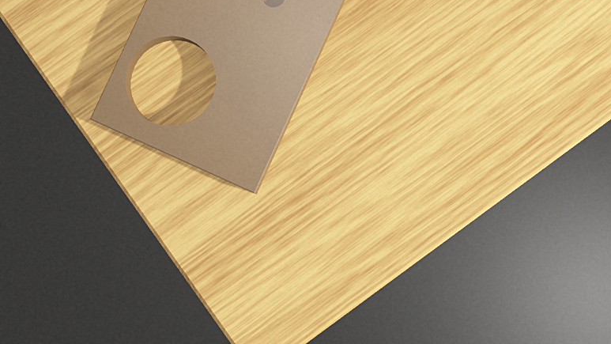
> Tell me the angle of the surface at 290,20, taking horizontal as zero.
0°
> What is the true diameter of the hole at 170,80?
1.6 inches
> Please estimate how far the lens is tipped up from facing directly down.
4°
